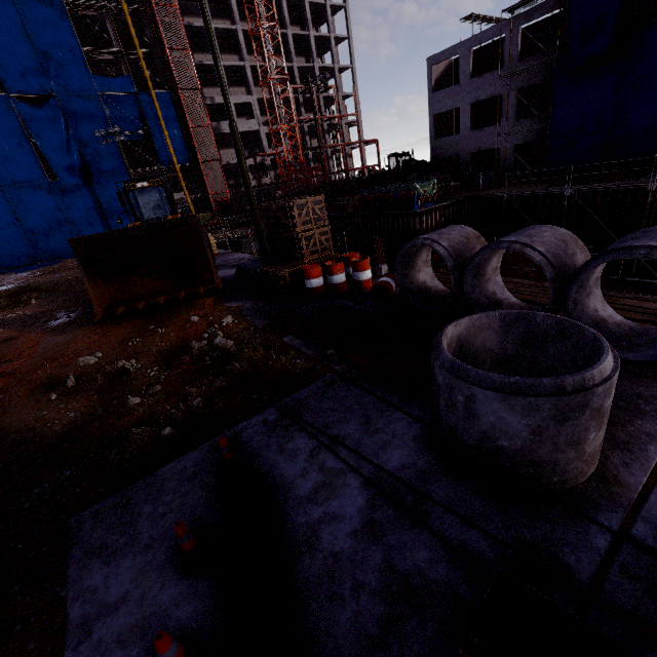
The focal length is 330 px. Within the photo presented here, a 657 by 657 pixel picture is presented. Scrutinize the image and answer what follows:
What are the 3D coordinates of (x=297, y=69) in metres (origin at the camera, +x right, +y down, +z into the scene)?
(-4.82, -39.87, 50.53)

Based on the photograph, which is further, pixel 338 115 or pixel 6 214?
pixel 338 115

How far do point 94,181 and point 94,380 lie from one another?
140 feet

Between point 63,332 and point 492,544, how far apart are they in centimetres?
1321

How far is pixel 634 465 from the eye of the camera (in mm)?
3324

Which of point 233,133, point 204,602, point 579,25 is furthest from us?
point 579,25

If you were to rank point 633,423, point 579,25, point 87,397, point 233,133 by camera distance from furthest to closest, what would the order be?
point 579,25
point 233,133
point 87,397
point 633,423

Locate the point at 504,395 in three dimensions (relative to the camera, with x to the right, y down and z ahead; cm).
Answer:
(156, 59, 290)

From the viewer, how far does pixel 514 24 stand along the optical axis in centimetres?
2505

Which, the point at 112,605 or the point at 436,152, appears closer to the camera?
the point at 112,605

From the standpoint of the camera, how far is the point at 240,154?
44.3 ft

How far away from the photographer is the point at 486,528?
3020mm

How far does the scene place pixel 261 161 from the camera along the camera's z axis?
50906mm

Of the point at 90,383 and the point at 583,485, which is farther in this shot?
the point at 90,383

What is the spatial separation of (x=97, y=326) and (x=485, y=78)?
3447 cm

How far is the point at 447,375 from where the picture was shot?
3.34 meters

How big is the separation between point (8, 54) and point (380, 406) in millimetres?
50745

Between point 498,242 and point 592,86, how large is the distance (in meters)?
26.1

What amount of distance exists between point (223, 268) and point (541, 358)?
48.4 ft

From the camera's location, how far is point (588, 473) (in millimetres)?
3270

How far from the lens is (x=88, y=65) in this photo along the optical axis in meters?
38.0

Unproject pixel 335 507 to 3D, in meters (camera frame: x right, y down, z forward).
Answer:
(0.07, 1.89, 3.47)

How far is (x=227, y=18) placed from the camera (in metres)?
47.2
